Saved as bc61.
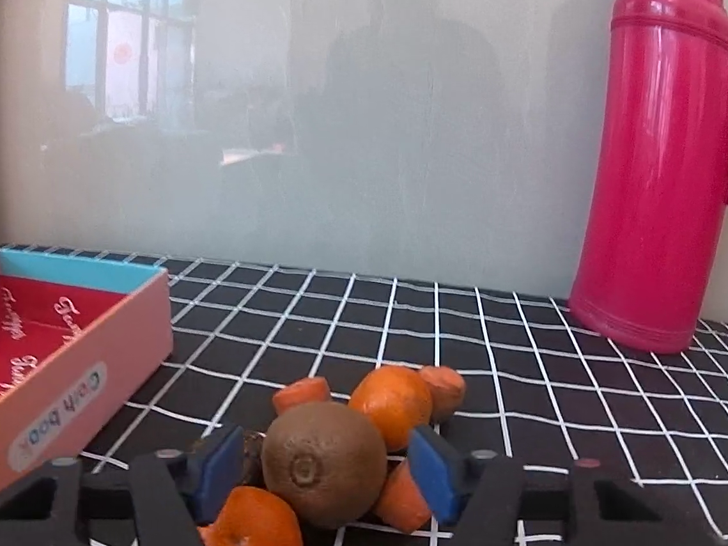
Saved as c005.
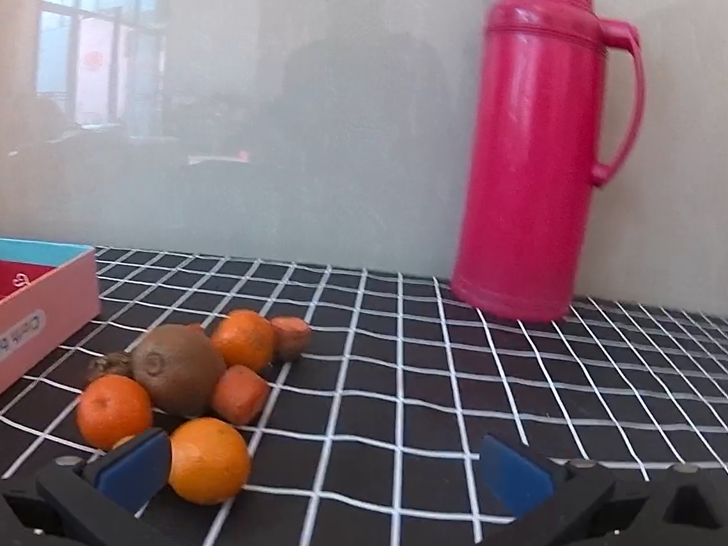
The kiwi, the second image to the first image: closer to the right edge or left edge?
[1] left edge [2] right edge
2
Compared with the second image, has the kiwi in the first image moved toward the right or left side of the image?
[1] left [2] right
2
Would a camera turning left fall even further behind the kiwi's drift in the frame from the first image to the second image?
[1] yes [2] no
2
